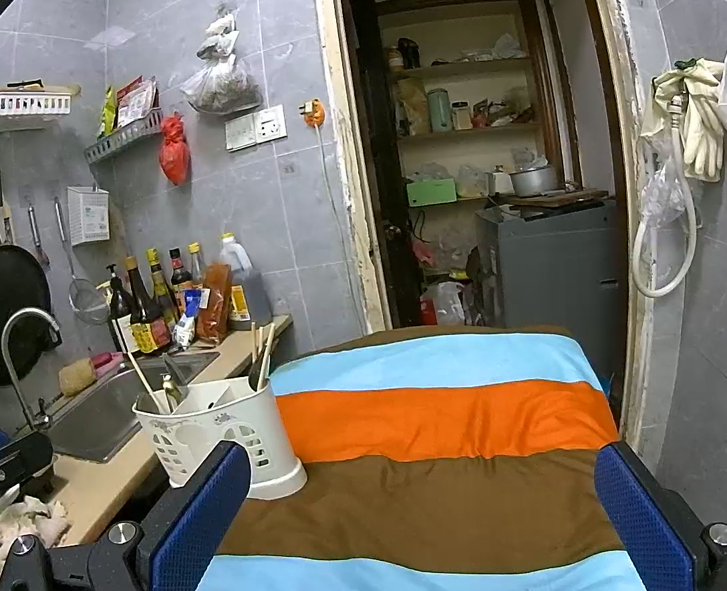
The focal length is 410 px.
camera distance the point at (263, 301) minus the point at (492, 517) = 73.0 cm.
line length the point at (189, 45) to the point at (688, 230) = 138.7 cm.
camera depth of the point at (688, 230) = 71.3 cm.
distance camera to the point at (379, 319) = 107.7 cm.
